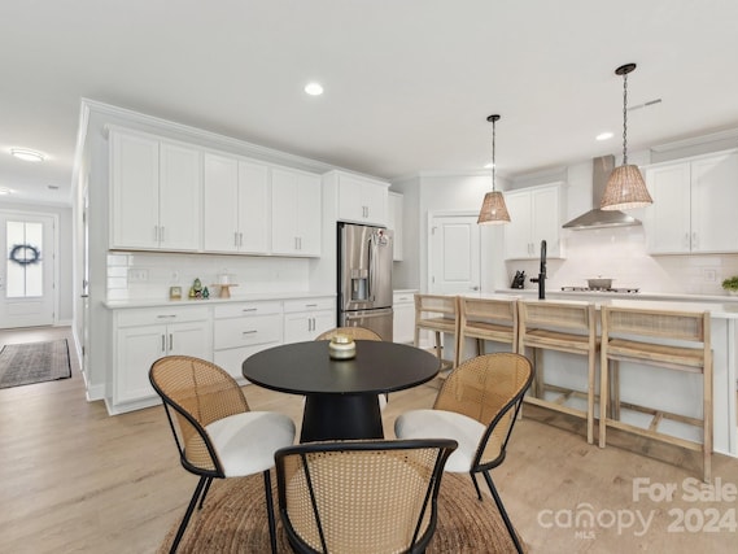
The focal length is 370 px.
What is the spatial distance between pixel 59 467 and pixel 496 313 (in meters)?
3.10

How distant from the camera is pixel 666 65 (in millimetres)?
2755

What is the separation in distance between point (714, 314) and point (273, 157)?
4.23 meters

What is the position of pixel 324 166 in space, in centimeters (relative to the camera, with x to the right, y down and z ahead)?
(-61, -150, 502)

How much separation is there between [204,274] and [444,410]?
3.04m

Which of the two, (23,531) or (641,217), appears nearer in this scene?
(23,531)

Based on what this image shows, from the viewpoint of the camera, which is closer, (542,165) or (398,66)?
(398,66)

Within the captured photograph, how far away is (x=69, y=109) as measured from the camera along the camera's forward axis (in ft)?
10.6

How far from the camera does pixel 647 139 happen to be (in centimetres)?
428

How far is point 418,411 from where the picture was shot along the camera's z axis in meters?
1.76

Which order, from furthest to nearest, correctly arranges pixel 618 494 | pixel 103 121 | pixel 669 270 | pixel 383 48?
pixel 669 270
pixel 103 121
pixel 383 48
pixel 618 494

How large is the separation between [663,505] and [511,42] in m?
2.78

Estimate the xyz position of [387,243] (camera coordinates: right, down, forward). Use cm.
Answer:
(23, -46, 504)

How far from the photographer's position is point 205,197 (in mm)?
3585

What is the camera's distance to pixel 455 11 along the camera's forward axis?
2.15m

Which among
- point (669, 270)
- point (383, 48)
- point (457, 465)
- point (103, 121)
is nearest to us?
point (457, 465)

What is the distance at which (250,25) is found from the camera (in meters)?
2.21

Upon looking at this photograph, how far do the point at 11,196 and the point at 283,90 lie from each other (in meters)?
7.10

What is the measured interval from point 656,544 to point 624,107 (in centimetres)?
320

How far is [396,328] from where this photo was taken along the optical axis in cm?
519

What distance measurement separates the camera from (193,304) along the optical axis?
3.26 m

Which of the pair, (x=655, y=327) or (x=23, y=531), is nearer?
(x=23, y=531)

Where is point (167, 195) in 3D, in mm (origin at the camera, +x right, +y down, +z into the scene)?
(-1871, -758, 3338)
